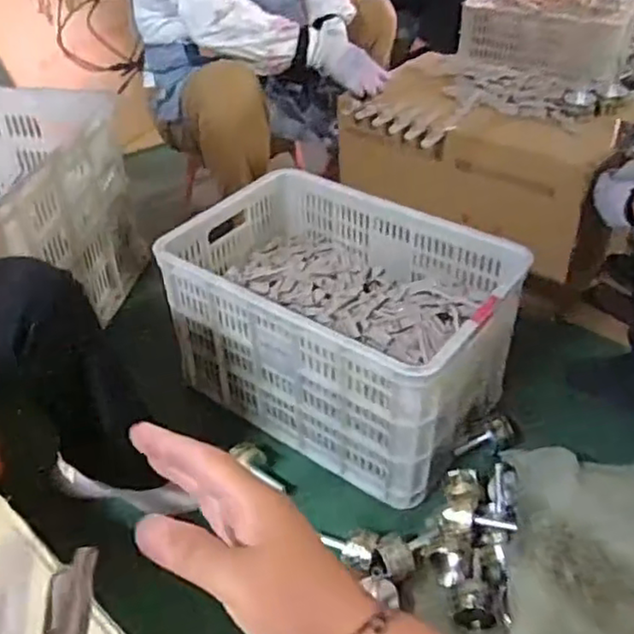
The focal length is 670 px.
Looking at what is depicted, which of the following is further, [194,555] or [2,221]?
[2,221]

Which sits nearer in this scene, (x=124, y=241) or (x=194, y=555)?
(x=194, y=555)

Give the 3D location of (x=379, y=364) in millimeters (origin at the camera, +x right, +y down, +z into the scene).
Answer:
(83, 63, 890)

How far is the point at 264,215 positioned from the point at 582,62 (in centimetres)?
135.8

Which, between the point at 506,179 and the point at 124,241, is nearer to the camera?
the point at 506,179

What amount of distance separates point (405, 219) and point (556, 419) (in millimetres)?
587

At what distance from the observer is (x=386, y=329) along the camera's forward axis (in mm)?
1094

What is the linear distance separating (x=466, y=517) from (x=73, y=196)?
2.911 ft

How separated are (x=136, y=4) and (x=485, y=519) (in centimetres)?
127.9

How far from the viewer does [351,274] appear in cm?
122.6

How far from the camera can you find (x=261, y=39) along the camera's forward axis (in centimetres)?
126.8

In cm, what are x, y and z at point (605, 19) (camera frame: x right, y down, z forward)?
(87.6, -90.4, 204.5)

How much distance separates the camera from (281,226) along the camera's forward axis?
1322mm

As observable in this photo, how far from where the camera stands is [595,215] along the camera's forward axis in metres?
1.214

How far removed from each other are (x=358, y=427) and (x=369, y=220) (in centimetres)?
41.2

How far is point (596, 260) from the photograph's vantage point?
126.7 cm

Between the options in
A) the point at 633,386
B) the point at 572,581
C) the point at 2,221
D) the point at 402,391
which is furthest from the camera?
the point at 633,386

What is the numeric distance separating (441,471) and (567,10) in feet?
5.609

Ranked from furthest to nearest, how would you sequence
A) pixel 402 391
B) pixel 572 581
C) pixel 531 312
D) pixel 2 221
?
pixel 531 312, pixel 2 221, pixel 402 391, pixel 572 581

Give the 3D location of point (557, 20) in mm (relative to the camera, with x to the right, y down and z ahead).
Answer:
(735, -908, 2058)

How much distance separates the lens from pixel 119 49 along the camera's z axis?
166.3cm

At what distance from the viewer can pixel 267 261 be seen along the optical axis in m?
1.284

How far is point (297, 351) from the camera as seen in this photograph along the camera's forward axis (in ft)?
3.285
